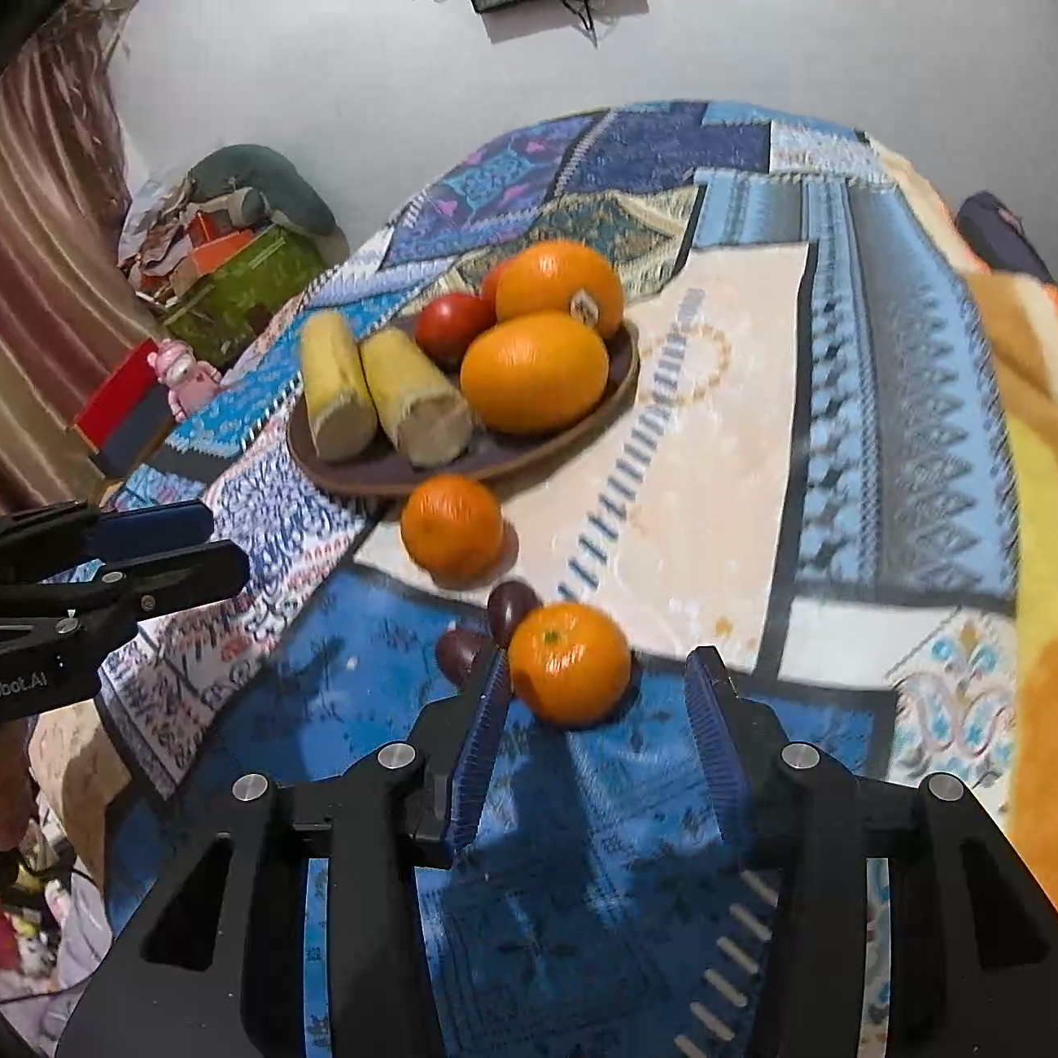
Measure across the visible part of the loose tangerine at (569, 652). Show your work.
Physical size ≈ 3.5 cm
Edges: (569, 602), (569, 727)
Apparent size = 727 − 602 = 125 px
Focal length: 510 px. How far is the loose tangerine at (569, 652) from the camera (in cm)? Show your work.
Depth = focal length × physical size ÷ apparent size = 510 × 3.5 ÷ 125 = 14.3 cm
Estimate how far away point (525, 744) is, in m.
0.139
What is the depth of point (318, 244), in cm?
133.0
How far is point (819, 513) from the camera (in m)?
0.161
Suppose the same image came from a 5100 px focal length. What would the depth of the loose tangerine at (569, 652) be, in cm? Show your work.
Depth = focal length × physical size ÷ apparent size = 5100 × 3.5 ÷ 125 = 142.8 cm
